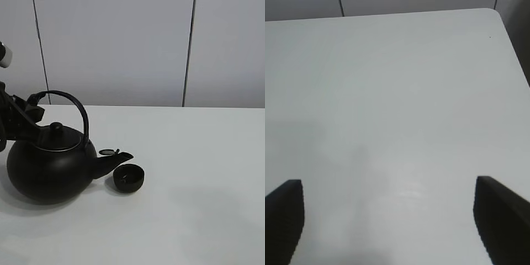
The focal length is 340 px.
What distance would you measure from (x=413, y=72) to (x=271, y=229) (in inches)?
18.11

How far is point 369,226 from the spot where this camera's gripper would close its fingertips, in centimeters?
26.6

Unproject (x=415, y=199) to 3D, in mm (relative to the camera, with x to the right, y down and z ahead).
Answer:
(21, 79, 396)

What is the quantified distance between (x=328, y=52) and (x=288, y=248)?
48.1 cm

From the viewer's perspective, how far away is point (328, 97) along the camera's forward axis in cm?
48.8

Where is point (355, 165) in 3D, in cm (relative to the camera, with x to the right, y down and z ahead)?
(-5.3, 4.2, 42.0)

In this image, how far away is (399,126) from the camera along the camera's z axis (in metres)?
0.462

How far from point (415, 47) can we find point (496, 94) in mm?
156

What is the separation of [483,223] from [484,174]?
1.023 feet

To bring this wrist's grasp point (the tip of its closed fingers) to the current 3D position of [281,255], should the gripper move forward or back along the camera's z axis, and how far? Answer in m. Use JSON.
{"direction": "back", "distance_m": 0.020}

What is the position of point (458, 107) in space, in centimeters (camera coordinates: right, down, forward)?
(8.8, -3.6, 48.8)

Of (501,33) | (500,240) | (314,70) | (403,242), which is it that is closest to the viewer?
(500,240)

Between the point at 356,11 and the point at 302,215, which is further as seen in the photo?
the point at 356,11

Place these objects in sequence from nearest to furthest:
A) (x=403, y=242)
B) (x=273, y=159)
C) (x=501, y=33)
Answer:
1. (x=403, y=242)
2. (x=273, y=159)
3. (x=501, y=33)

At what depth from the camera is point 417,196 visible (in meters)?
0.398

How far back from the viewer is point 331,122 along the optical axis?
1.512 feet

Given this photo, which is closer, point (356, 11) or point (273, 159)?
point (273, 159)

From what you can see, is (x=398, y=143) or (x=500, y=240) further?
(x=398, y=143)

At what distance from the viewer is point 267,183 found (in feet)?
1.305

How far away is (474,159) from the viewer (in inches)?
17.01

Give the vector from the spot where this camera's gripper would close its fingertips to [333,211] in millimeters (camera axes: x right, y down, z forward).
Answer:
(-70, 60, 262)

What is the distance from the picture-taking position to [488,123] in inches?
18.52

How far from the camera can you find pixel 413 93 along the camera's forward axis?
50.3 cm

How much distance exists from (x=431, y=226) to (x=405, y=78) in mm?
239

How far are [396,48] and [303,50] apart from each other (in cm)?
15.3

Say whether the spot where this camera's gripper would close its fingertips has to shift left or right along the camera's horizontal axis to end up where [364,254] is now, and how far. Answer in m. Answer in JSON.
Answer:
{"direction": "left", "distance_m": 0.032}

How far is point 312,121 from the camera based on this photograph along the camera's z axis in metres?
0.460
